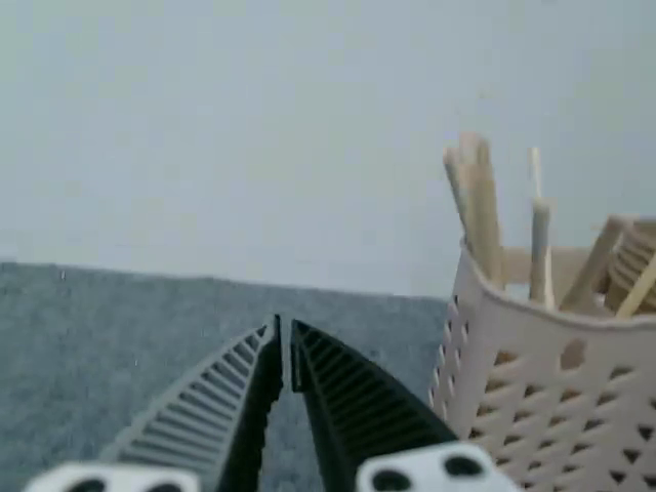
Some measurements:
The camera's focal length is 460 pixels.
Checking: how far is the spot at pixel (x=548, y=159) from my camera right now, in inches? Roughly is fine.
17
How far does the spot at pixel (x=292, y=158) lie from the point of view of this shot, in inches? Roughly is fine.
18
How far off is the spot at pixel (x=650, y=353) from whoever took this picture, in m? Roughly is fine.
0.19
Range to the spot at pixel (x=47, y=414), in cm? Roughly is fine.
29
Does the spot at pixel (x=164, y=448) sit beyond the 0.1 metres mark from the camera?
No
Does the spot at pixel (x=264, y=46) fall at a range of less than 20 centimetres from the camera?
No
